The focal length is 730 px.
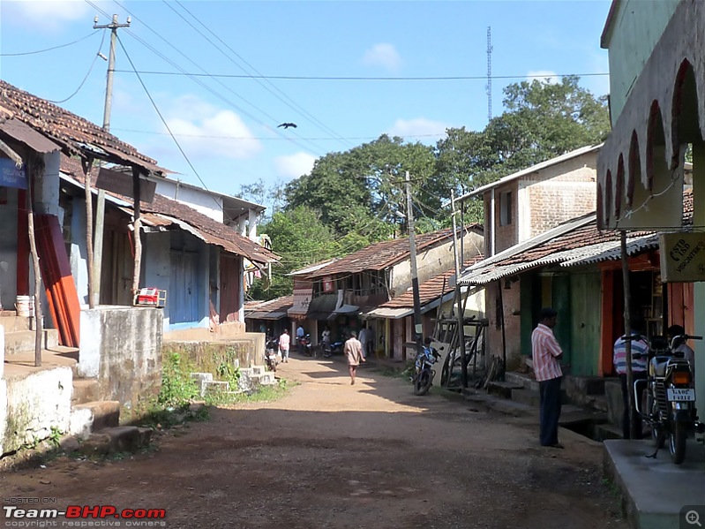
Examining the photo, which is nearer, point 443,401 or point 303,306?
point 443,401

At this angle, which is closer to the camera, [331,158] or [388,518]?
[388,518]

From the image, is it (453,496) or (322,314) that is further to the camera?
(322,314)

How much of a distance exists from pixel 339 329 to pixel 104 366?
31.0 meters

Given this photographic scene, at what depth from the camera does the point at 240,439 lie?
10.00 m

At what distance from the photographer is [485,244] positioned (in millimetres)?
21248

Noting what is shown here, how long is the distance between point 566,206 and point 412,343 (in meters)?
10.1

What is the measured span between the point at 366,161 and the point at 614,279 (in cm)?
3861

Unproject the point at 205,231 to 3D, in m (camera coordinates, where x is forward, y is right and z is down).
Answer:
(16.75, -3.38, -0.75)

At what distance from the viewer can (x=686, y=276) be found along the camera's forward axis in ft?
20.3

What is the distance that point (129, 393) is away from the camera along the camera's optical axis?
1003cm

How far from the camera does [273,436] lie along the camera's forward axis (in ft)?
33.7

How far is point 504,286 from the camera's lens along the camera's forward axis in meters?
18.2

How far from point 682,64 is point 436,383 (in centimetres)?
1630

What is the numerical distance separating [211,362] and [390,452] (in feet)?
24.5

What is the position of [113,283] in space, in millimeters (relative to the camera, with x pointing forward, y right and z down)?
(15159, -4966, 385)

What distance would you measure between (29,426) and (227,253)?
515 inches

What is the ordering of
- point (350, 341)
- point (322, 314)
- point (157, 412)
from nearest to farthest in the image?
point (157, 412) < point (350, 341) < point (322, 314)

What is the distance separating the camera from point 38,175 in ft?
35.3

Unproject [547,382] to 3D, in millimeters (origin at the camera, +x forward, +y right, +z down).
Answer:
(9240, 2470, 1497)

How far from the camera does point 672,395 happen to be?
6345 mm

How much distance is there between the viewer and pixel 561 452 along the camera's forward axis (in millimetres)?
8888

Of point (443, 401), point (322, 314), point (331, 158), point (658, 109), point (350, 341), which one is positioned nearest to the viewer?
point (658, 109)
